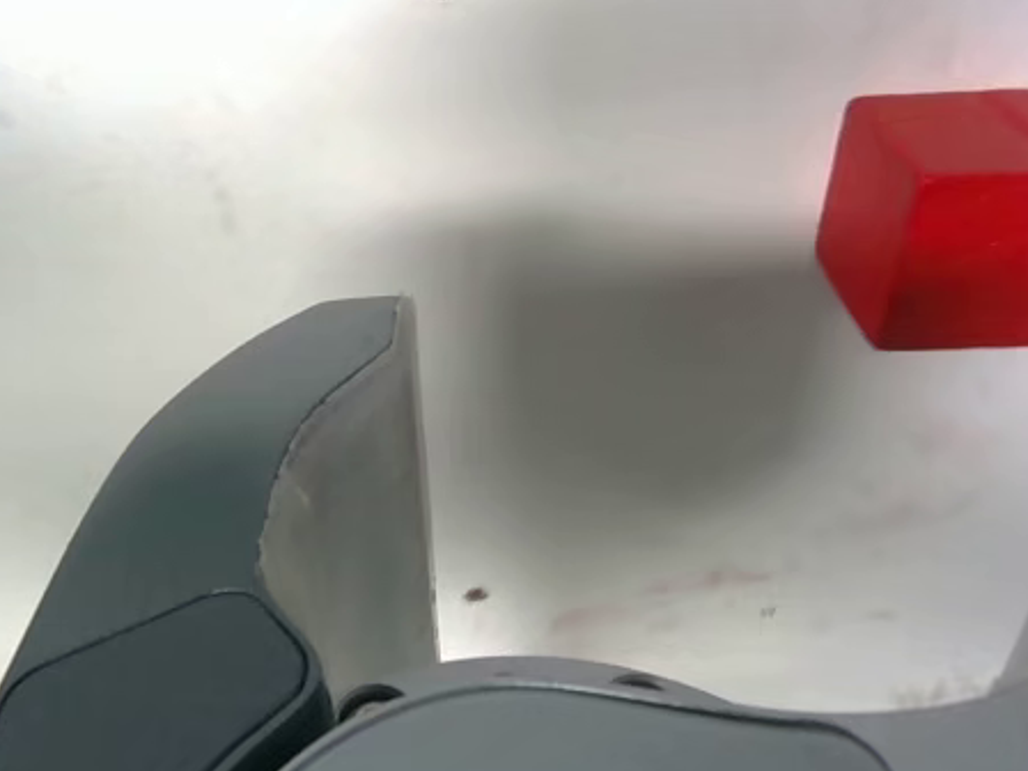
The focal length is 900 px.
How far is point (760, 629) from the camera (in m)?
0.31
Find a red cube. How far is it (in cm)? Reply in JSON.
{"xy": [974, 205], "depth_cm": 16.7}
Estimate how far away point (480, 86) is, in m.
0.20
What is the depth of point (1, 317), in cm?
24.1
